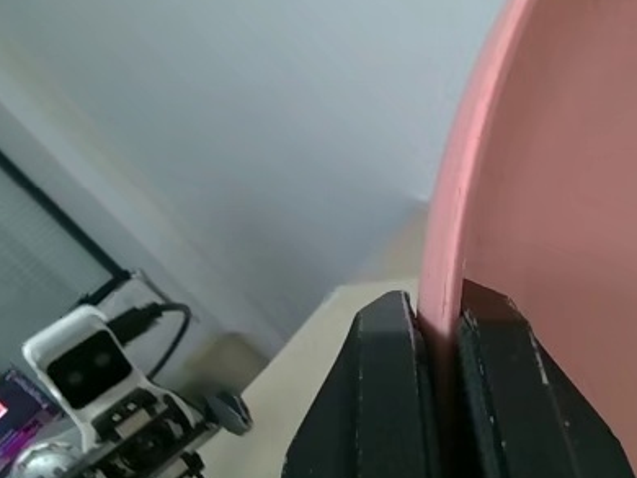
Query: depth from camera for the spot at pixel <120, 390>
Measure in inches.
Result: 14.8 in
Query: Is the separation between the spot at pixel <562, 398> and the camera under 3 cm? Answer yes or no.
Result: no
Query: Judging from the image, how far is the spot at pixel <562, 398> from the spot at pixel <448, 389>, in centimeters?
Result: 1.4 cm
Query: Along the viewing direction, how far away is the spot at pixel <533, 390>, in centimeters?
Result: 6.6 cm
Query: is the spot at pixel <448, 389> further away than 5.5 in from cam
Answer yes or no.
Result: no
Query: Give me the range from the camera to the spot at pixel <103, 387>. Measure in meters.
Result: 0.374 m
